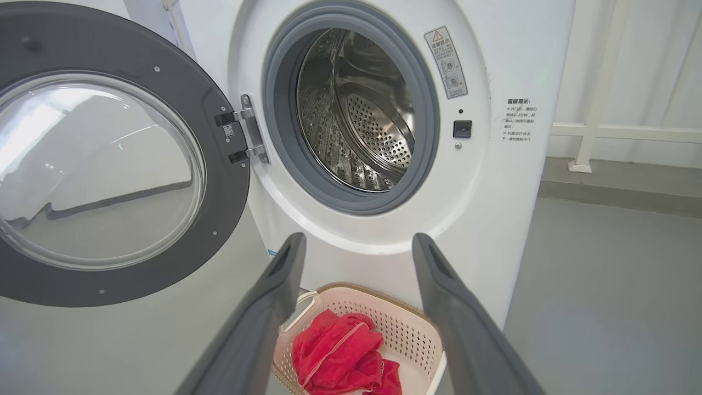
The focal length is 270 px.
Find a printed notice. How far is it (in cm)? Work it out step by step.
Pixel: (520, 113)
Edges: (517, 141), (521, 99)
Apparent size = √((521 - 517)² + (141 - 99)²) = 42 px
Physical size ≈ 4.4 cm
Depth = focal length × physical size / apparent size = 270 × 4.4 / 42 = 28.3 cm
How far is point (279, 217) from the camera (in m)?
0.601
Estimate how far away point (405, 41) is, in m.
0.319
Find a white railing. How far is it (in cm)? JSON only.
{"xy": [588, 130], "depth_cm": 84.3}
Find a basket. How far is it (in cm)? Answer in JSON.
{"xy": [413, 347], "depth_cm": 49.0}
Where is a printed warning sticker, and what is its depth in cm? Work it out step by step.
Pixel: (437, 37)
Edges: (434, 29), (460, 96)
Apparent size = √((460 - 434)² + (96 - 29)²) = 72 px
Physical size ≈ 8.0 cm
Depth = focal length × physical size / apparent size = 270 × 8.0 / 72 = 30.0 cm
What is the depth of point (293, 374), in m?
0.451
